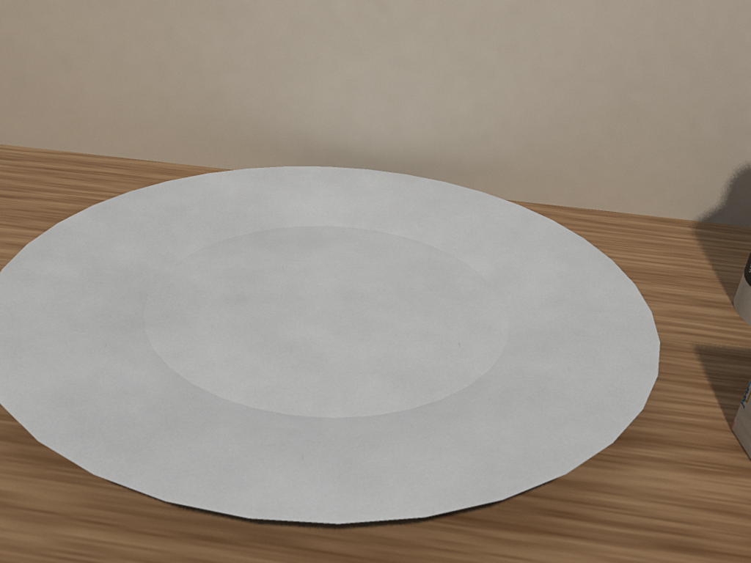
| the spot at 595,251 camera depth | 0.327 m. |
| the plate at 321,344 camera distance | 0.268 m. |
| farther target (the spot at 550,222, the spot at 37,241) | The spot at 550,222. |
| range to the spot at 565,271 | 0.316 m. |
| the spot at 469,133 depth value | 0.401 m. |
